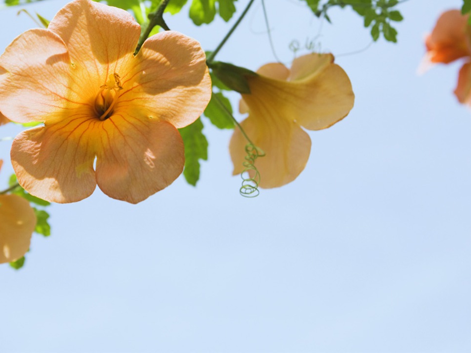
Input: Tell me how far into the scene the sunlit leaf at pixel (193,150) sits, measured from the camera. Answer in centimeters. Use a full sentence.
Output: The distance between the lens and the sunlit leaf at pixel (193,150) is 28 cm.
